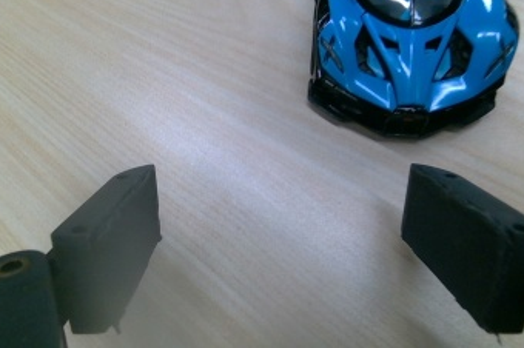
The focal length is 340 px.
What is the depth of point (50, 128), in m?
0.14
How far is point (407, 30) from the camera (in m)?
0.12
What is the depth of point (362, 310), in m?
0.10
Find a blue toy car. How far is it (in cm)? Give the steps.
Position in the image: (415, 40)
Edge pixels: (312, 56), (512, 56)
Size in pixels = 512 - 312 = 200 px
Real size ~ 6.6 cm
Depth = focal length * real size / size in pixels = 340 * 6.6 / 200 = 11.2 cm
